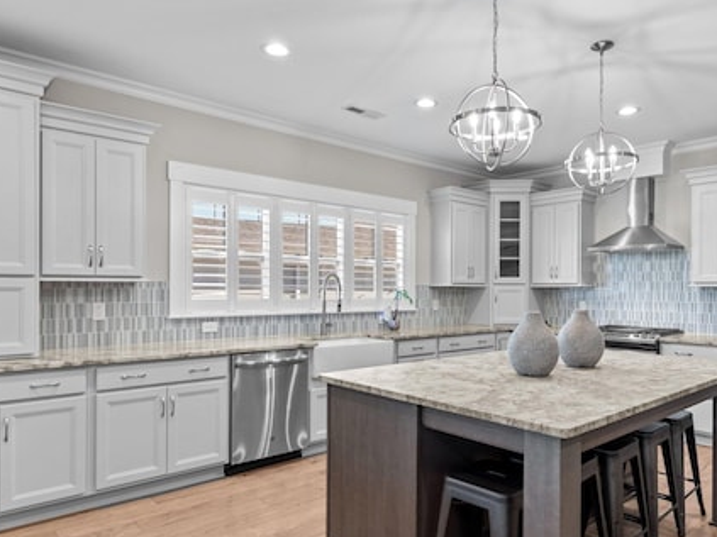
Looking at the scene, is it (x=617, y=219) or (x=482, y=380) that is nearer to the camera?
(x=482, y=380)

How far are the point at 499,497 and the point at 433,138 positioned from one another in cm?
379

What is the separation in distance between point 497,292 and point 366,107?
265 centimetres

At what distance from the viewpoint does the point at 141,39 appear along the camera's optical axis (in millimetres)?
3344

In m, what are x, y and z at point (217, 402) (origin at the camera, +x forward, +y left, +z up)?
(3.83, 0.93, -0.90)

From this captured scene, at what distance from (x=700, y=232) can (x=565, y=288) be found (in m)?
1.64

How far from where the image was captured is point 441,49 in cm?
330

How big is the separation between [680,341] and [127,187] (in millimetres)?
4356

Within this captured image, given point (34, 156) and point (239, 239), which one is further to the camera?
point (239, 239)

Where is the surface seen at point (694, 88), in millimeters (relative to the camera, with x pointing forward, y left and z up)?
(3744, -2309, 1235)

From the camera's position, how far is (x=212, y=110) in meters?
4.46

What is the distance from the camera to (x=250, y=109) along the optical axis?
4.52m

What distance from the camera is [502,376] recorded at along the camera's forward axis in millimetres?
2517

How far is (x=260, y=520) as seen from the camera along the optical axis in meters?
3.16

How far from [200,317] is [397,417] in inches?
98.3

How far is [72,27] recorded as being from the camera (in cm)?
322

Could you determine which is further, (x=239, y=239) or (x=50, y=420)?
(x=239, y=239)

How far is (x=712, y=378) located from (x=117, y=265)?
3.45 m

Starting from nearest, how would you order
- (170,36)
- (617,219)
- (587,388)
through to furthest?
(587,388) → (170,36) → (617,219)

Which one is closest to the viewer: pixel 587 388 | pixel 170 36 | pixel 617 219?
pixel 587 388

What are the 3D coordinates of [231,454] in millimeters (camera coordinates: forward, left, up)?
(3884, 856, -1273)

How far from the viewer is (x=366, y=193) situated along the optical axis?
17.7 ft

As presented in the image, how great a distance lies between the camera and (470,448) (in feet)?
7.70
